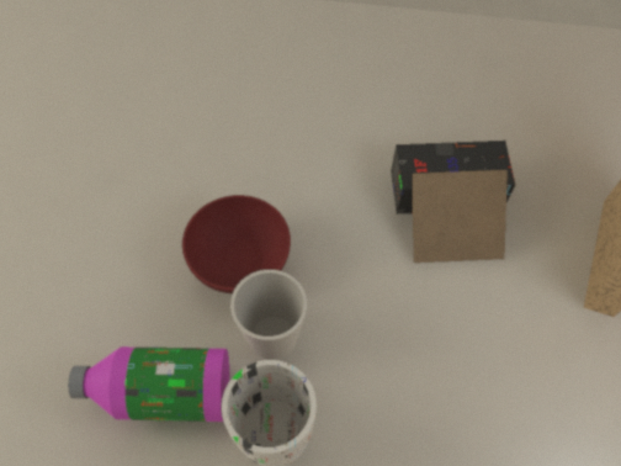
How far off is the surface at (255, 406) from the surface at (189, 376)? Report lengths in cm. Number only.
8.1

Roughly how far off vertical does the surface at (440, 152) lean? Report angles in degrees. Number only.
90

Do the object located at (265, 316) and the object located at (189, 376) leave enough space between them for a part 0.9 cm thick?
yes

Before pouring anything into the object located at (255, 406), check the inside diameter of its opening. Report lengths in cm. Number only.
6.8

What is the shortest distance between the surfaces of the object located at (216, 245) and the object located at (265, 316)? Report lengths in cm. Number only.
0.9

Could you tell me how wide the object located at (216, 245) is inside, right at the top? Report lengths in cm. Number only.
10.3

